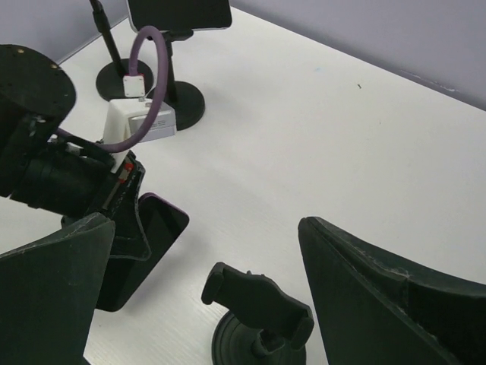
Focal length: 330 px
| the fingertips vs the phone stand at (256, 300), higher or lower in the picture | higher |
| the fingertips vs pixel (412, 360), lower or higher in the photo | higher |
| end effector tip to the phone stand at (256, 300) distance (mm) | 108 |
